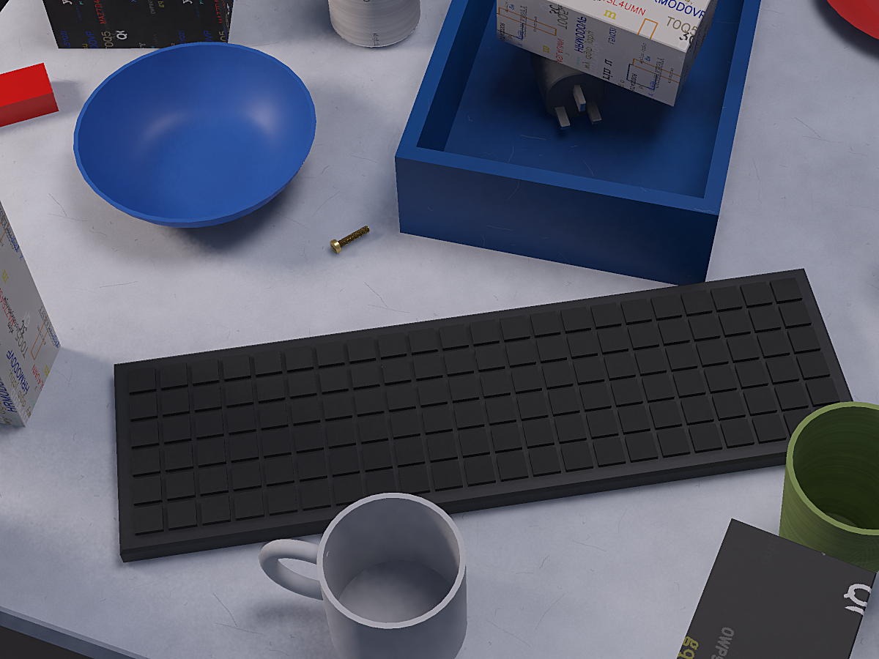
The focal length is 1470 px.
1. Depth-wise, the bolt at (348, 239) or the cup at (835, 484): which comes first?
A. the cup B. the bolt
A
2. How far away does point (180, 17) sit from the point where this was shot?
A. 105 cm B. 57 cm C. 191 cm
A
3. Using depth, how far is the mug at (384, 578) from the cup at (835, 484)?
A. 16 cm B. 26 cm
B
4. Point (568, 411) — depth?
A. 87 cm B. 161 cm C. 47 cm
A
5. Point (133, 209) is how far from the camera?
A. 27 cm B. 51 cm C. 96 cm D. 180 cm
C
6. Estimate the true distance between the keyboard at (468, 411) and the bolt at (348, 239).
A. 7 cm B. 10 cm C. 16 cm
C
